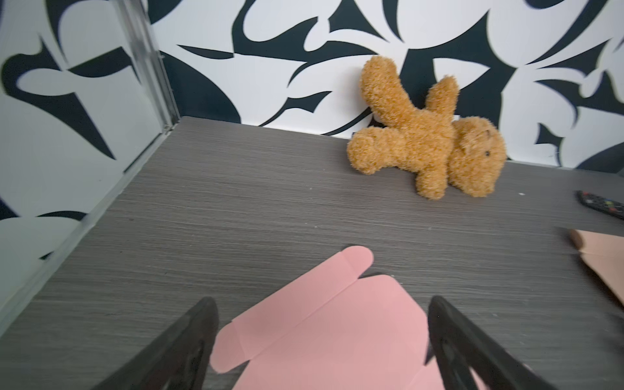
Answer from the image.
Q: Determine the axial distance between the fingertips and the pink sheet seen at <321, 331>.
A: 8.4 cm
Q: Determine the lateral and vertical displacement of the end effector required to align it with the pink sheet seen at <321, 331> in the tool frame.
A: right: 0.3 cm; down: 14.9 cm
